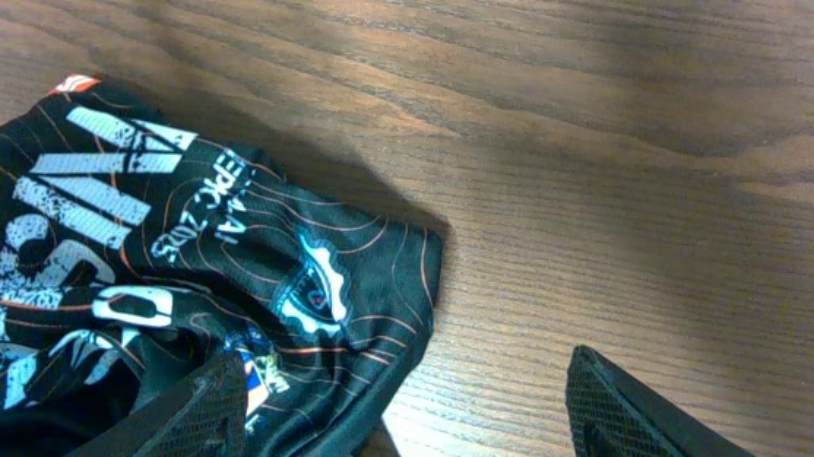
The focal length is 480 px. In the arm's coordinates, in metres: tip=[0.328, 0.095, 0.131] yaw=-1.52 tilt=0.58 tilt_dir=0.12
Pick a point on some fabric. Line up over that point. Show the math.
Fabric: at (142, 257)
Where the gripper would land: (415, 334)
Gap right in the picture: about -0.122 m
Gap up in the picture: about 0.032 m
Picture right, in the arm's axes = (cos(yaw), sin(yaw)) = (cos(-1.52), sin(-1.52)) = (0.051, -0.999)
Picture up, in the arm's axes = (-sin(yaw), cos(yaw)) = (0.999, 0.051)
Move = gap right * picture right + gap up * picture up = -0.122 * (0.051, -0.999) + 0.032 * (0.999, 0.051) = (0.026, 0.124) m
Target = tip + move = (0.328, 0.095) + (0.026, 0.124) = (0.354, 0.219) m
Distance to move = sqrt(0.026^2 + 0.124^2) = 0.127 m
Already lined up (within 0.02 m)? 0.127 >= 0.02, so no
